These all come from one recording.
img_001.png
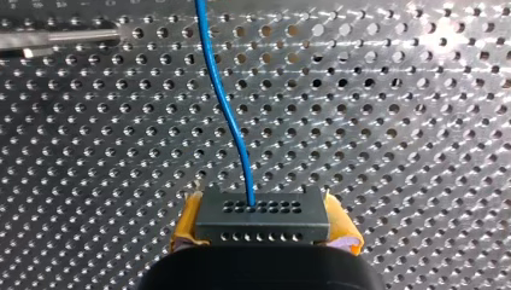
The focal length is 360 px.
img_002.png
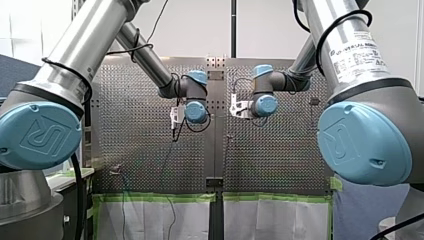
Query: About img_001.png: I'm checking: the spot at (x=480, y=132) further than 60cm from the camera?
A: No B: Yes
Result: A
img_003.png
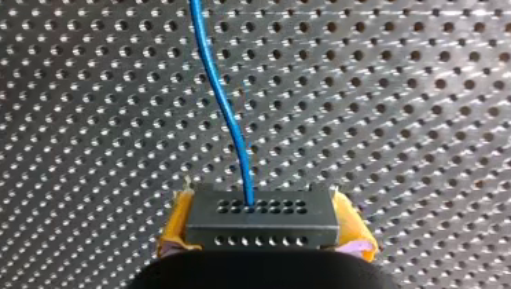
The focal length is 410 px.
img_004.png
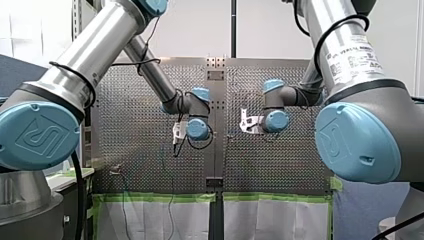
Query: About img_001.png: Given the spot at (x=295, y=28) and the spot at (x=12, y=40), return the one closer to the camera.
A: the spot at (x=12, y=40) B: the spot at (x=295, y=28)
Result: A
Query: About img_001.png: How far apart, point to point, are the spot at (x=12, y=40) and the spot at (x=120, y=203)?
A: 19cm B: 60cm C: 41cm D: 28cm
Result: A
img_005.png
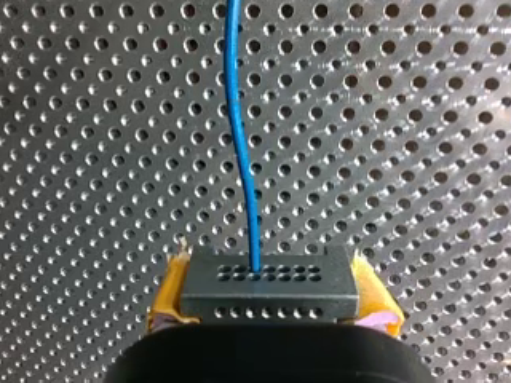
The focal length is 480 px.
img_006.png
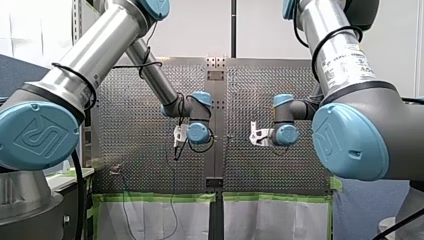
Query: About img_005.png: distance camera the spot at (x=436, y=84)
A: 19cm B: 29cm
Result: B
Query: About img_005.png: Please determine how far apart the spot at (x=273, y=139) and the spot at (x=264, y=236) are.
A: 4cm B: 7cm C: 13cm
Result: B
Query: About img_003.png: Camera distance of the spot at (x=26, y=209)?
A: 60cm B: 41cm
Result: B
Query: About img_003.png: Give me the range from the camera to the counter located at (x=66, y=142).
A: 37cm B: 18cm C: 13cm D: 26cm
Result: A
